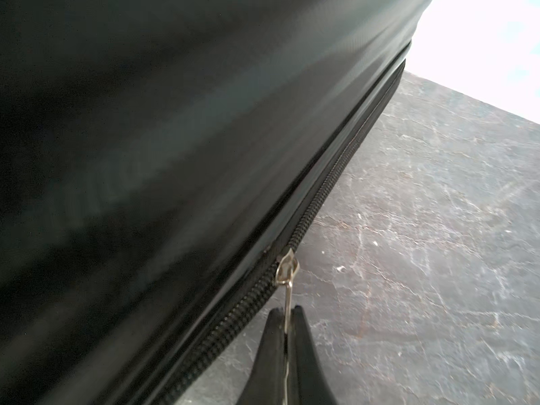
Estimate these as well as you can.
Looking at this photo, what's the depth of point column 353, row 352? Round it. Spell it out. seventeen centimetres
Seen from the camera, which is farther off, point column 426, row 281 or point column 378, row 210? point column 378, row 210
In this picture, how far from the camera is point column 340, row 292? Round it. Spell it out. twenty centimetres
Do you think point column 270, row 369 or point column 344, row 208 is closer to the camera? point column 270, row 369
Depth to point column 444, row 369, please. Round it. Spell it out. seventeen centimetres
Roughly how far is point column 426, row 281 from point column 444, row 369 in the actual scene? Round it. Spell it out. six centimetres
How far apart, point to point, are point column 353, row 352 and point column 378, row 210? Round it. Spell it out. thirteen centimetres
